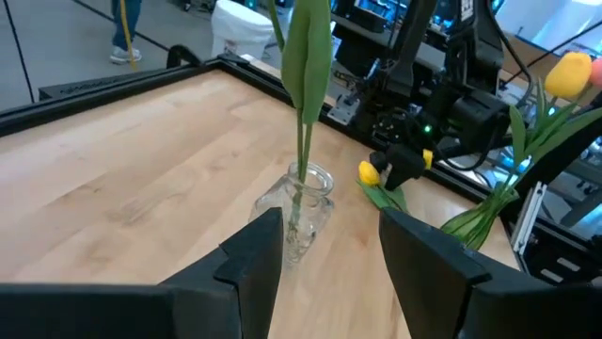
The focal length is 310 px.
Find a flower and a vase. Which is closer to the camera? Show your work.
Flower: at (567, 78), depth ≈ 32.6 cm
Vase: at (302, 199), depth ≈ 28.2 cm
Depths: 28.2 < 32.6
Answer: vase
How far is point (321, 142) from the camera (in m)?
0.63
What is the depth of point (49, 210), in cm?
30.2
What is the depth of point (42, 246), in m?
0.27
